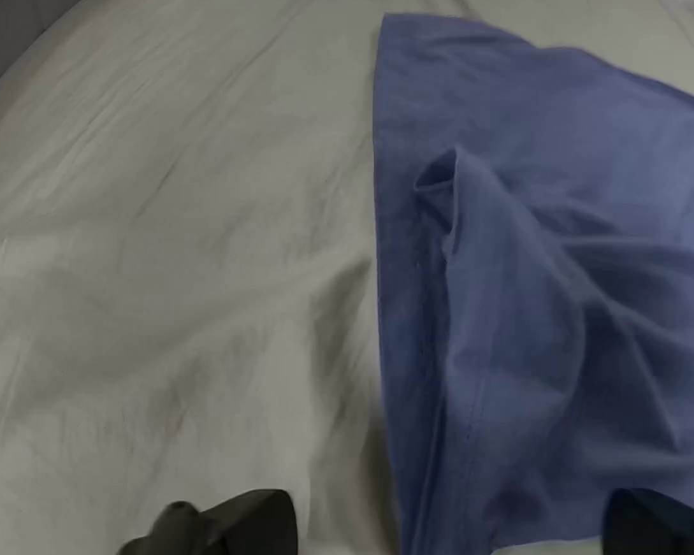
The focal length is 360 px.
Between the spot at [540, 22] and the spot at [665, 300], the object deeper in the scene is the spot at [540, 22].
In this image, the depth of the spot at [581, 31] is roughly 270mm.
The spot at [285, 67] is at a depth of 219mm.
Seen from the camera, the spot at [235, 83] lies at a depth of 215mm.
The image puts the spot at [650, 116] at a depth of 213mm.
Taking depth into account, the spot at [235, 83] and the spot at [285, 67] are 34mm apart.
Looking through the camera, the spot at [254, 159] is about 183mm away.
